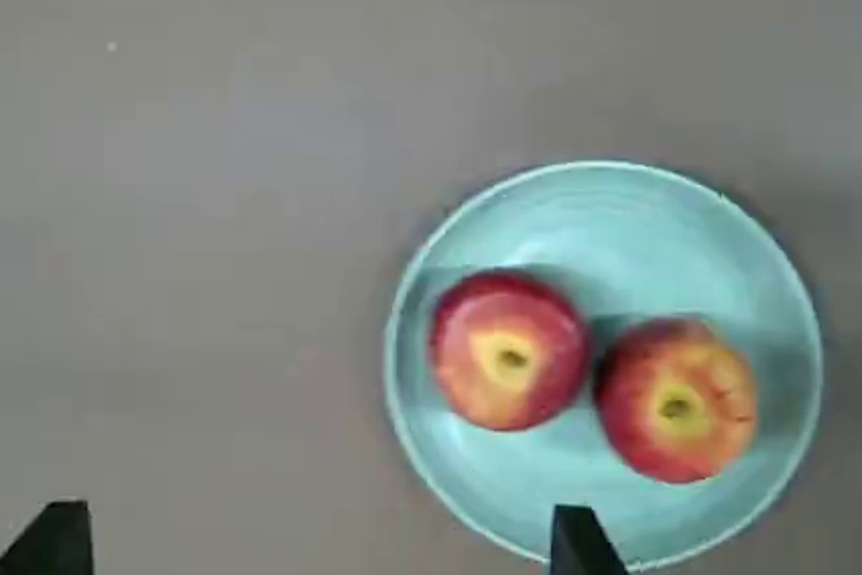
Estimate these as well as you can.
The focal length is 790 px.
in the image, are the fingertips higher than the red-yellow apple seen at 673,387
No.
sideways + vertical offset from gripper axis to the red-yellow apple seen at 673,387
It's 13.2 cm to the right and 2.3 cm down in the gripper's frame.
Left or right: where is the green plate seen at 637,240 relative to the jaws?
That's right.
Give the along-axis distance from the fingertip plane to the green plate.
22.9 cm.
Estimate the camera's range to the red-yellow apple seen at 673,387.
Its depth is about 32.5 cm.
